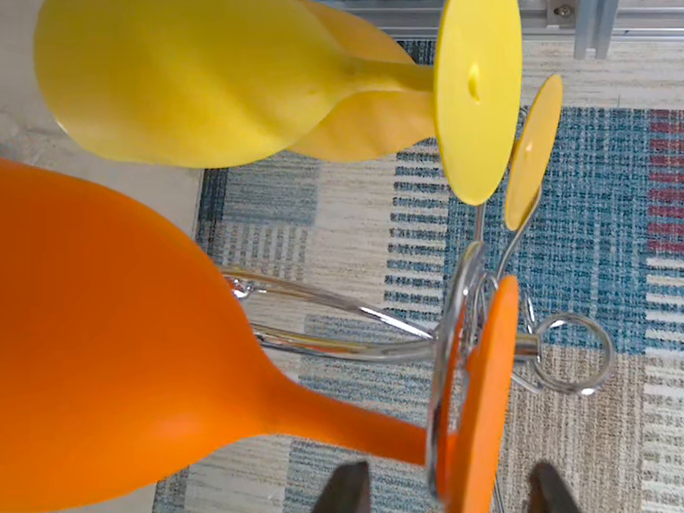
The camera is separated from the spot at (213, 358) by 14.0 cm.
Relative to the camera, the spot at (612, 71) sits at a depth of 48.7 cm.
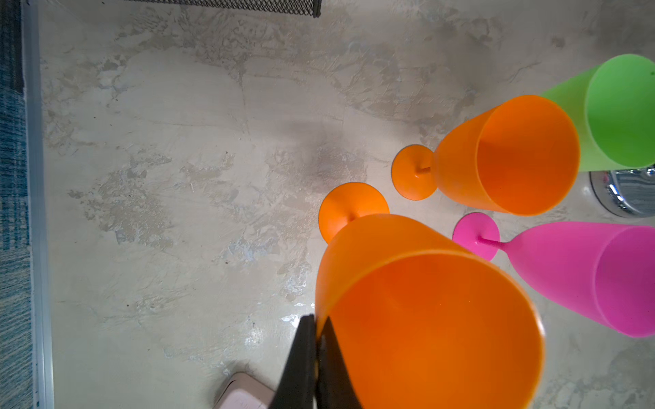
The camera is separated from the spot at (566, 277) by 18.8 cm.
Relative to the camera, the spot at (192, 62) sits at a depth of 30.6 cm.
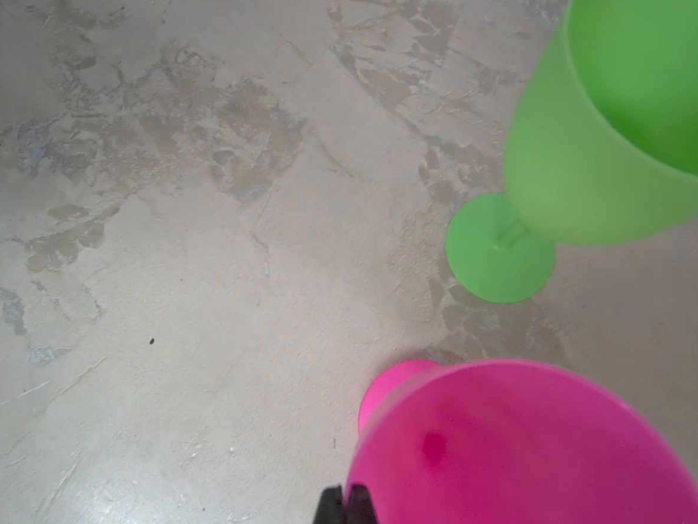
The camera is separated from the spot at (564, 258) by 28.4 cm.
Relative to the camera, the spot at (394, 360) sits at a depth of 26.5 cm.
